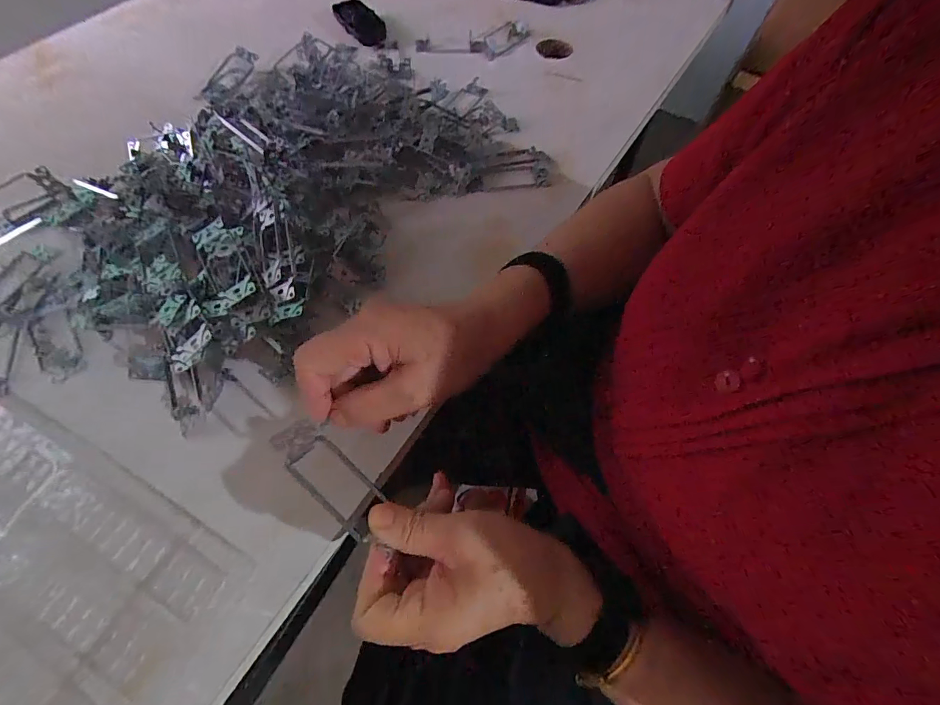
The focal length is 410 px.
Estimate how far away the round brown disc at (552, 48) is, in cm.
65.4
